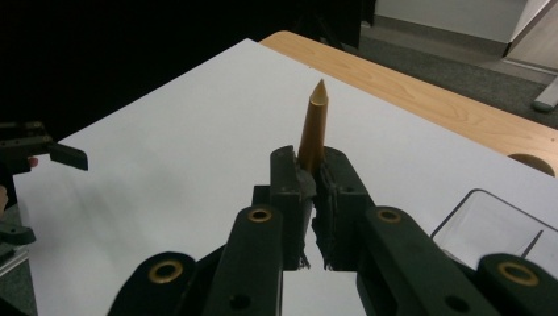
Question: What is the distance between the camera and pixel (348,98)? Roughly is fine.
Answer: 45 cm

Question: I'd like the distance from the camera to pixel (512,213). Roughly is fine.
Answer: 19 cm

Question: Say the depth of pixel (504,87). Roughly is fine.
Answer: 129 cm

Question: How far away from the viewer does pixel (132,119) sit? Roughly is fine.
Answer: 51 cm

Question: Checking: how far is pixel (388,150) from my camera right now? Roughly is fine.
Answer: 36 cm

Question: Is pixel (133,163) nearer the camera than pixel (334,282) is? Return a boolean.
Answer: False

